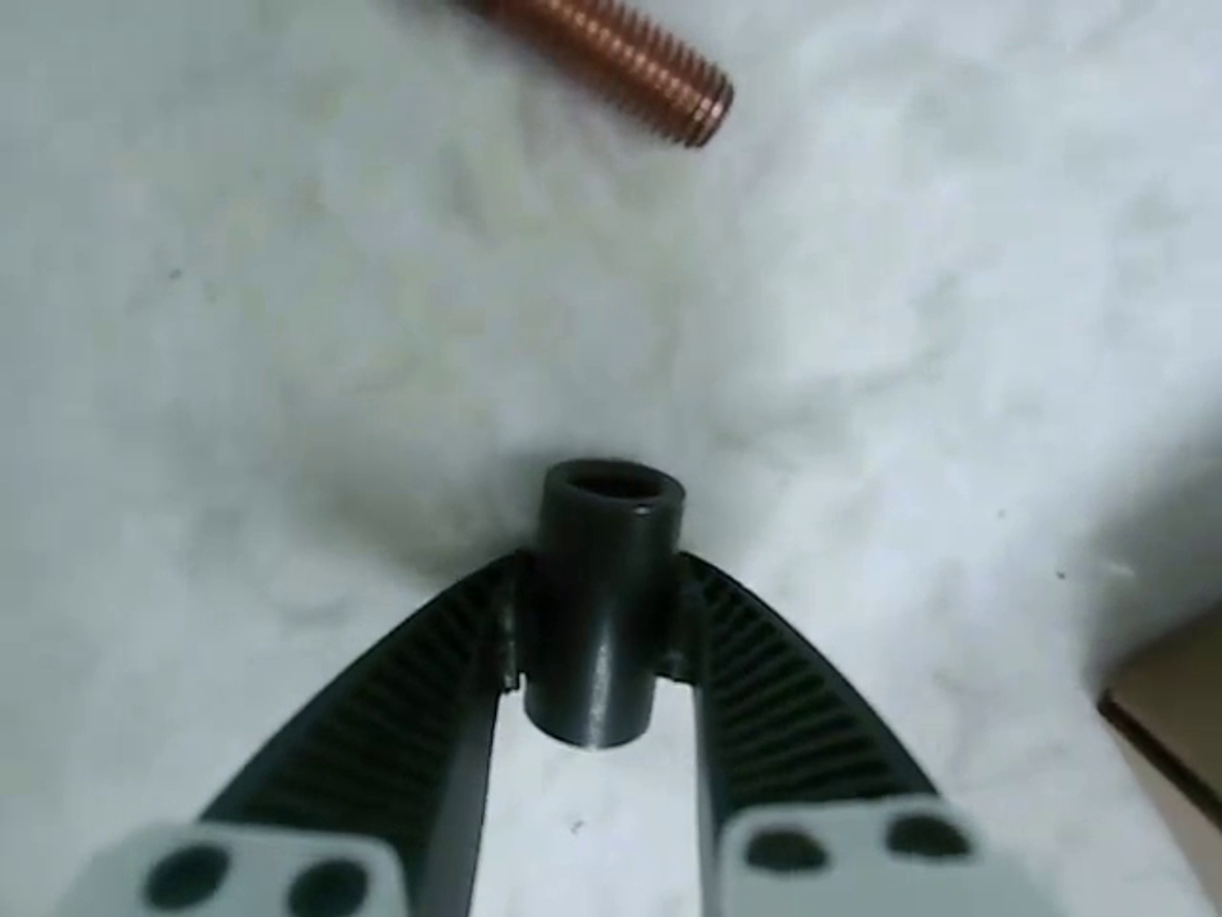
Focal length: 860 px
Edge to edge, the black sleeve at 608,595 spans 0.8 inches.
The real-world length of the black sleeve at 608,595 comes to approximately 1.5 inches.
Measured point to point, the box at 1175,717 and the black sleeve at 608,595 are 3.4 inches apart.
